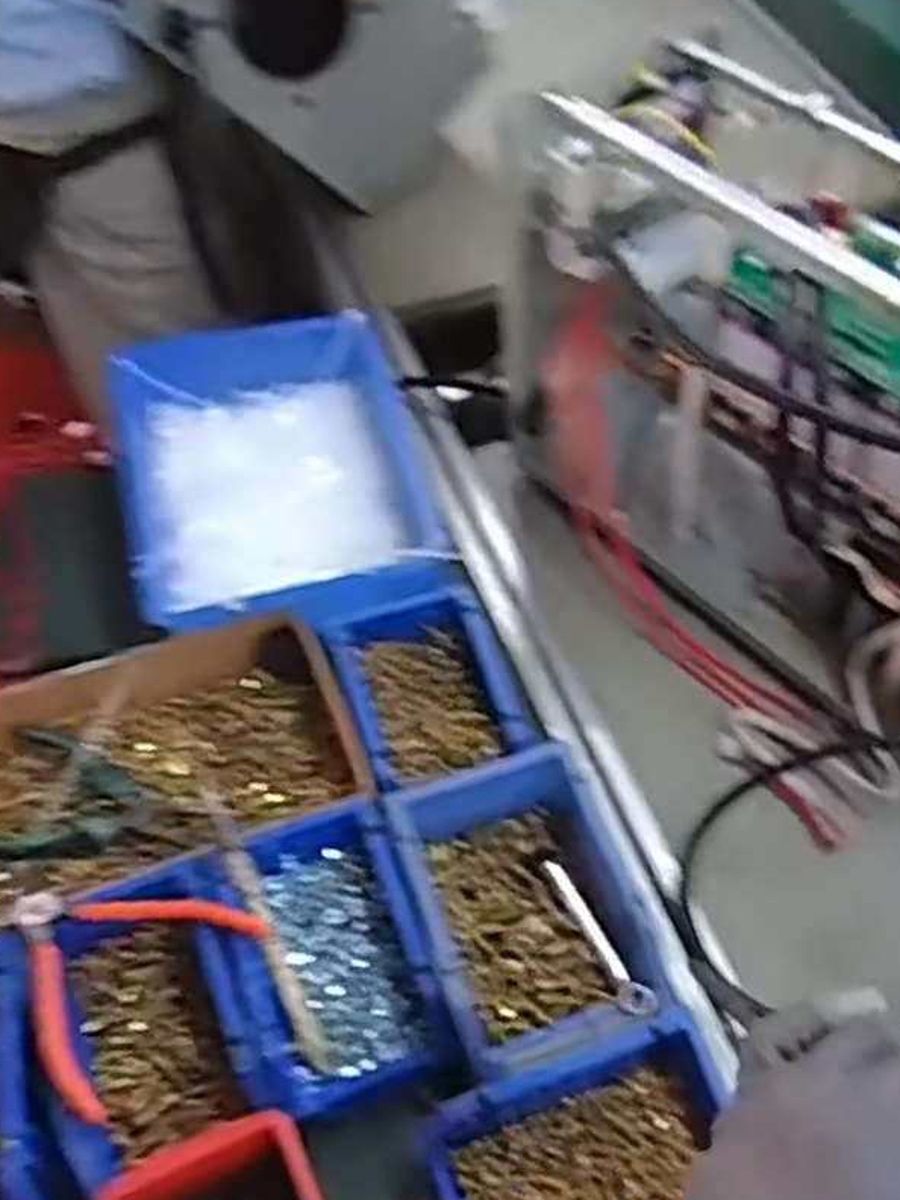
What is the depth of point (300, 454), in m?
0.829
